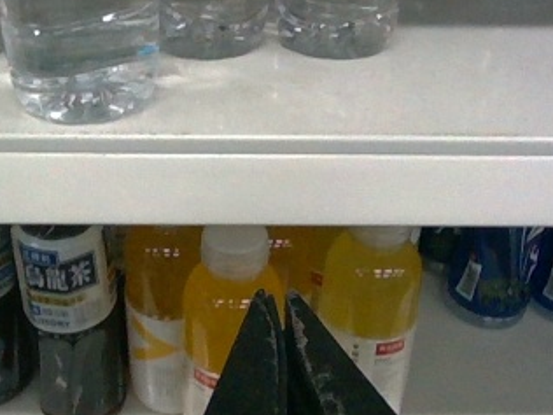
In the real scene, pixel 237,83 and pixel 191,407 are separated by 23.9 centimetres, point to point.
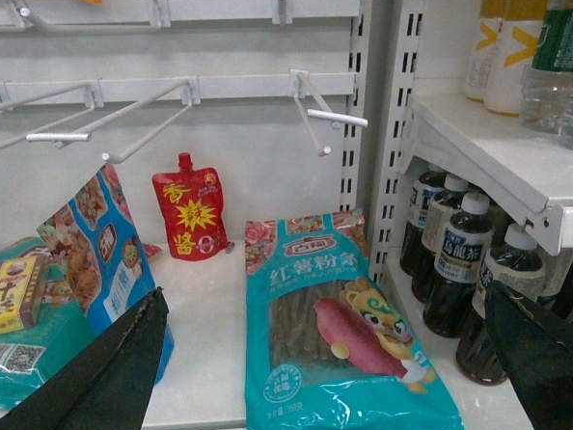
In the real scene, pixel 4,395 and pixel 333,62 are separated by 55.9 centimetres, point to point.
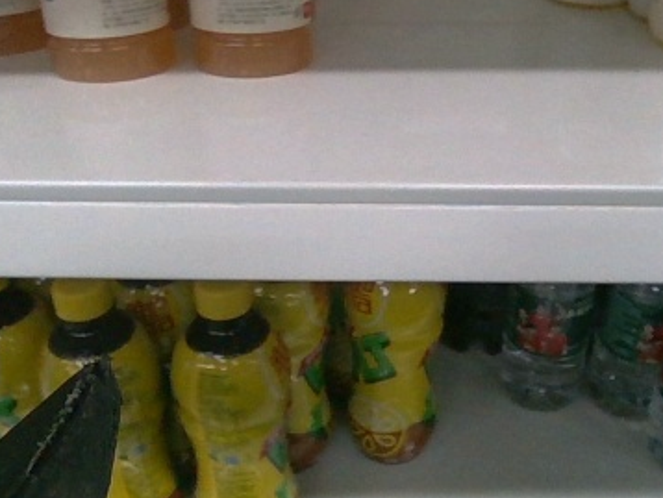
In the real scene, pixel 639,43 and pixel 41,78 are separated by 33.4 centimetres, point to point.
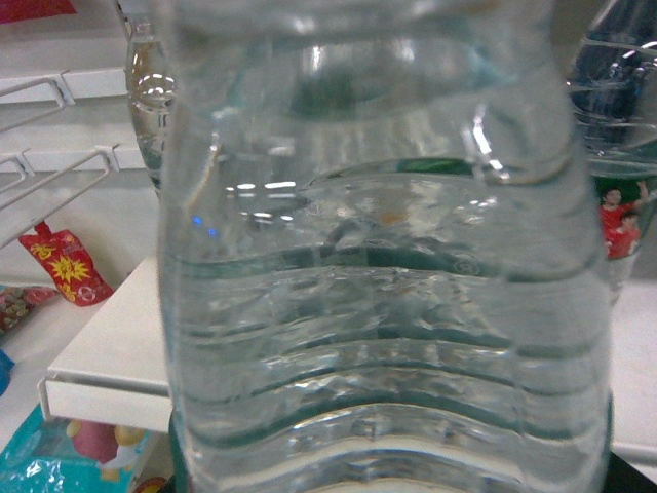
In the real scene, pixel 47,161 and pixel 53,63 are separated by 14.9 centimetres, point to point.
